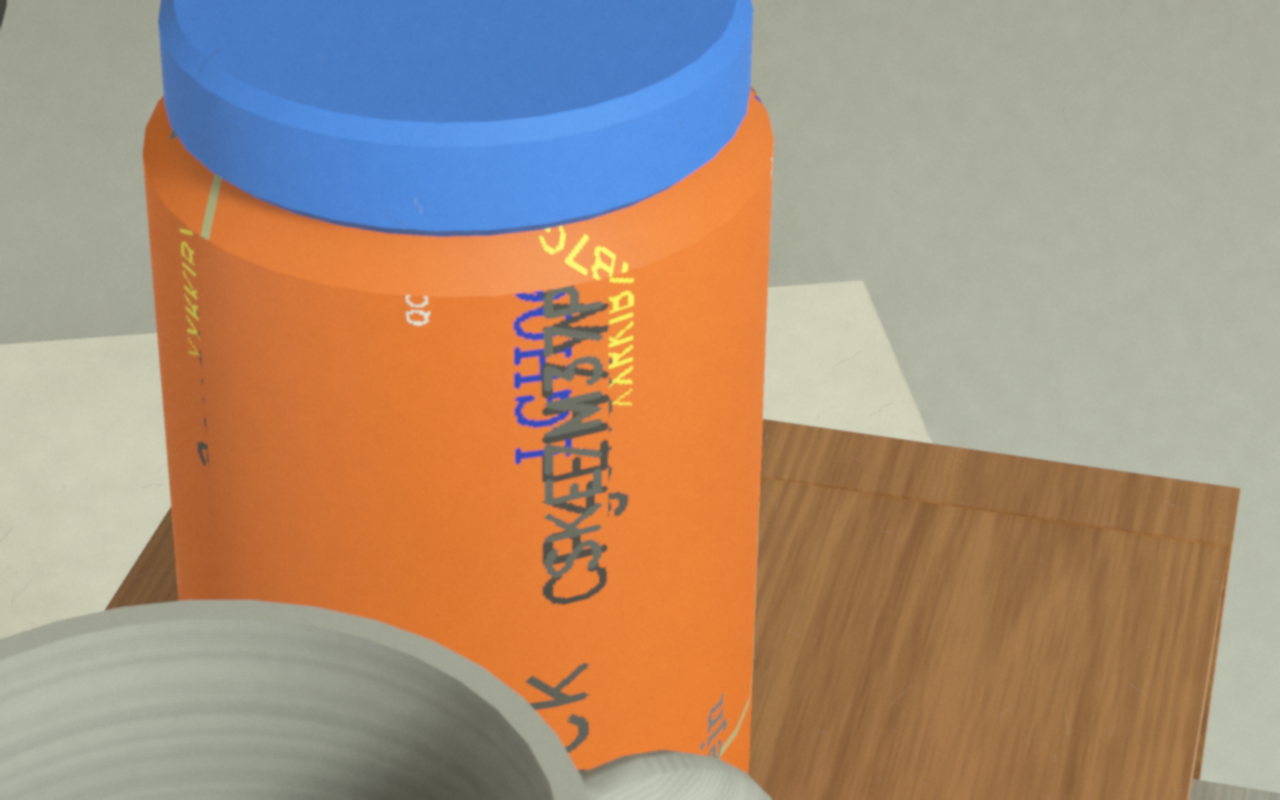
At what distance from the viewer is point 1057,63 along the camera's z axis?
356.8 centimetres

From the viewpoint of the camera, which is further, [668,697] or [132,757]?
[668,697]

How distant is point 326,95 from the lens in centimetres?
37.4

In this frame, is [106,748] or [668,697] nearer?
[106,748]

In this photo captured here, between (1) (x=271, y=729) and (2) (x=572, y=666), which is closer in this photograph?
(1) (x=271, y=729)

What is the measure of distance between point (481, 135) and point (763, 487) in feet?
0.572

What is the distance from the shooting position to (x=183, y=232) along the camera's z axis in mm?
390

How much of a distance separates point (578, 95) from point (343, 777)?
91 mm

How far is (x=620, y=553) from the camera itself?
1.323 ft

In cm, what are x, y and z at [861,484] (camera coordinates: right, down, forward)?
(3.6, 1.4, 53.3)

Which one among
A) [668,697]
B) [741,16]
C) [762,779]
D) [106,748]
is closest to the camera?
[106,748]

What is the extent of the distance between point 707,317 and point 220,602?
0.096 meters

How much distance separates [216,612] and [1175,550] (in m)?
0.240

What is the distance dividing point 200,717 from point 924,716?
0.602ft

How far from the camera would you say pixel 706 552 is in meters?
0.416

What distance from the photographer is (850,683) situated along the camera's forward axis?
19.30 inches

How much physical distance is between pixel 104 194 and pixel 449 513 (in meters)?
2.962

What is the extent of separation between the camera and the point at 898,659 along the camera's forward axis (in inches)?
19.50

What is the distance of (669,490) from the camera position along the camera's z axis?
0.404 m

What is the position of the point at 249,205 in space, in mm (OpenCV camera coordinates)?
(-46, -23, 384)

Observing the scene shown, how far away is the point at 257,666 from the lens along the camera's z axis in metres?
0.319

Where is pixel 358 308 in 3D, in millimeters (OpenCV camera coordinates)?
(-33, -11, 378)

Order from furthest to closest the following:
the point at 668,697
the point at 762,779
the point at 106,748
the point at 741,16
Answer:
1. the point at 762,779
2. the point at 668,697
3. the point at 741,16
4. the point at 106,748
